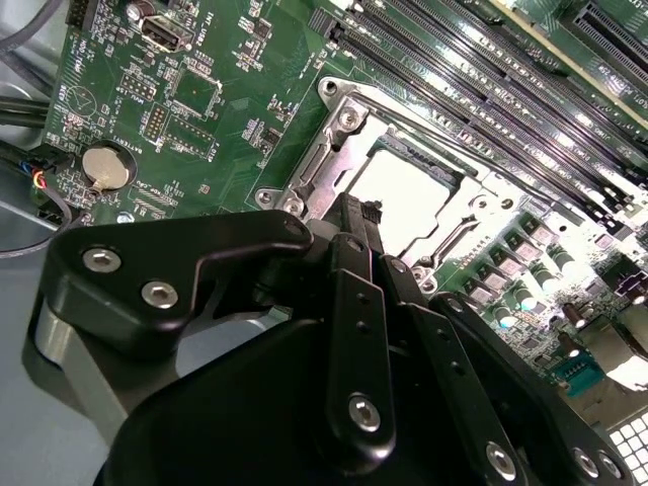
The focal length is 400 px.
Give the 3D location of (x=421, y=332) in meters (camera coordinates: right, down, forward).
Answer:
(0.023, 0.021, 0.092)

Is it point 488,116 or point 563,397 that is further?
point 563,397

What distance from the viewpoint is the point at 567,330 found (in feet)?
0.72

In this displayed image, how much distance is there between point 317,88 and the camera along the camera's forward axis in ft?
0.52

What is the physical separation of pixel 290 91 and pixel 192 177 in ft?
0.19

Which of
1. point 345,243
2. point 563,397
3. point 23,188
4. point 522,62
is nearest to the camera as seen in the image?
point 345,243

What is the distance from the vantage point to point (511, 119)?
159 mm

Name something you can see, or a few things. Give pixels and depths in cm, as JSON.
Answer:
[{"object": "green board", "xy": [204, 122], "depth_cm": 16.7}]

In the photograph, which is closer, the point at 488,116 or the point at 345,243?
the point at 345,243

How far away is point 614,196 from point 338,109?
0.402 feet

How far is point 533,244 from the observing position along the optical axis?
0.611 ft

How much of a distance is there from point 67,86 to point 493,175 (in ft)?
0.59

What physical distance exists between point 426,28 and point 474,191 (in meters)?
0.07

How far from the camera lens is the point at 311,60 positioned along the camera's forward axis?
0.502 feet

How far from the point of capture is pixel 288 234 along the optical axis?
0.357 feet

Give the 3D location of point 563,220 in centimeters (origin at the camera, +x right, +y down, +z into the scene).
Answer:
(11.2, -1.0, 18.4)

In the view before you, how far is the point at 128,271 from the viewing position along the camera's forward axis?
0.237 ft

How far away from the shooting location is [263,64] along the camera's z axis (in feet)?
0.51
